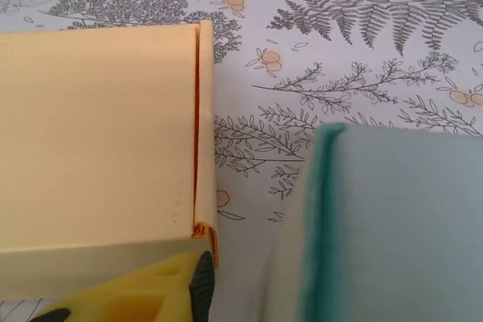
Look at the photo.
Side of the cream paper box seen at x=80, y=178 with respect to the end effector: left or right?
left

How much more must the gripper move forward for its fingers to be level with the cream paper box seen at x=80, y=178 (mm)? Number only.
27

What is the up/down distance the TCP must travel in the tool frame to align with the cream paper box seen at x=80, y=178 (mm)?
up 10

